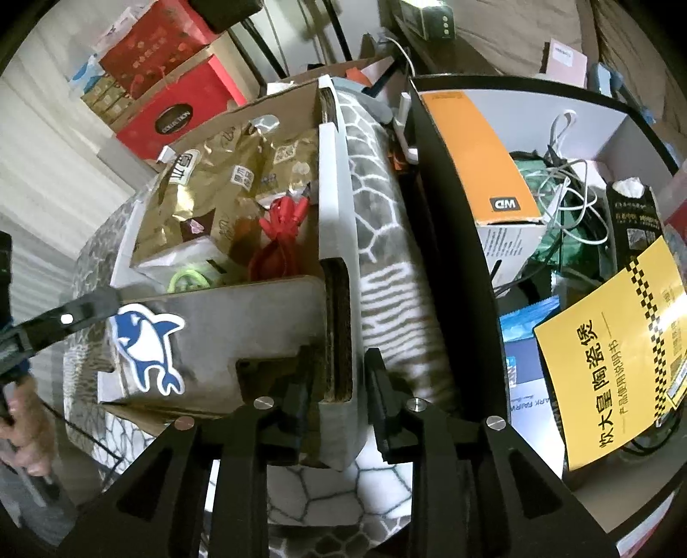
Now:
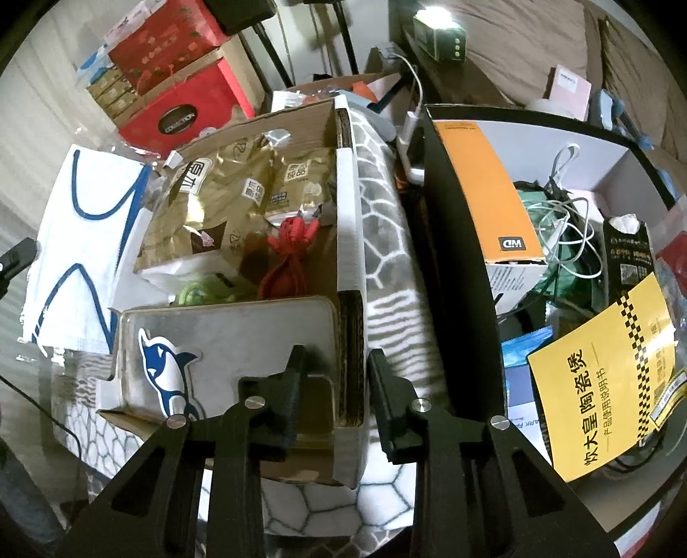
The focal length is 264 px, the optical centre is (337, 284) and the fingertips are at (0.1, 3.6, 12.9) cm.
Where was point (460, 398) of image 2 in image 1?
[462, 376]
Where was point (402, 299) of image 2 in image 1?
[396, 272]
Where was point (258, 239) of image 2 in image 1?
[249, 223]
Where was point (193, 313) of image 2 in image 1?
[185, 300]
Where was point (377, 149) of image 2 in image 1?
[368, 128]
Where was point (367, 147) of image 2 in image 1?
[357, 126]
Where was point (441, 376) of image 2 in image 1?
[441, 351]
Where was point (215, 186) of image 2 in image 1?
[204, 176]
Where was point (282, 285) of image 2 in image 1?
[271, 265]
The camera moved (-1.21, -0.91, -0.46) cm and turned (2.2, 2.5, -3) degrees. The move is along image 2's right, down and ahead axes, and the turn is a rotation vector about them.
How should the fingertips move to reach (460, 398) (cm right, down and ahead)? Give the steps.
In image 1: (462, 376)
Lens distortion: too large to triangulate
Depth by eye ~ 14.4 cm
Right of the camera ~ 7.8 cm
Down from the camera ~ 7.3 cm
From the fingertips = (right, down, depth) - fingertips = (7.8, 7.3, 14.4) - (0.1, 3.6, 12.9) = (7.7, 3.7, 1.5) cm
If I closed now, would that point be between the fingertips? no
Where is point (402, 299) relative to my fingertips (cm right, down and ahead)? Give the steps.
In image 1: (396, 272)
Lens distortion: small
Without the rotation = (396, 272) rotated by (-2.2, -2.5, 3) degrees = (384, 285)
Shift in x = 384 - 402 = -18 px
Pixels from centre = 384 - 337 = 47 px
Depth = (focal length * move right - pixels from centre * move ahead) / shift = (264 * (-1.21) - 47 * (-0.46)) / (-18) = (-319.44 - (-21.62)) / (-18) = -297.82 / (-18) = 16.5 cm
Right of the camera = (x - centre x) * depth / focal length = (402 - 337) * 16.5 / 264 = 4.1 cm
Down from the camera = (y - centre y) * depth / focal length = (299 - 284) * 16.5 / 264 = 0.9 cm
From the fingertips = (right, down, depth) - fingertips = (4.1, 0.9, 16.5) - (0.1, 3.6, 12.9) = (4.0, -2.7, 3.6) cm
If I closed now, would that point be between the fingertips? no
